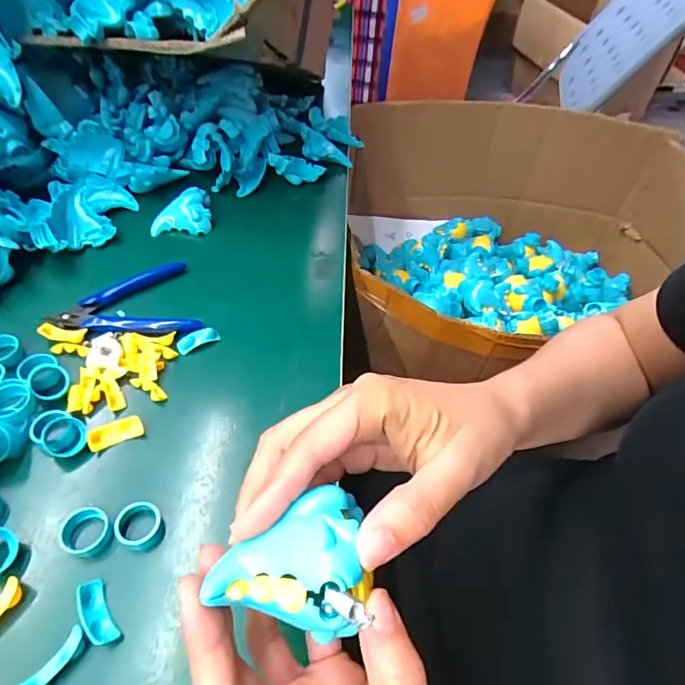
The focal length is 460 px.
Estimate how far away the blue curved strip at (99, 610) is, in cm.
24.6
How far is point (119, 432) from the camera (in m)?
0.31
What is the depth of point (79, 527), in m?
0.26
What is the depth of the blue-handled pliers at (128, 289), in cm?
38.3
